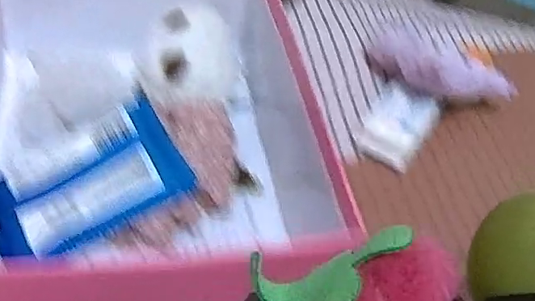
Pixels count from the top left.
Along the image's vertical axis, the white plush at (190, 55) is displaced from the green sponge in this direction: up.
Pushing the green sponge to the white plush moves it, in depth from the camera, farther
To place the white plush at the green sponge, the robot would have to move it horizontally to the right in the image.
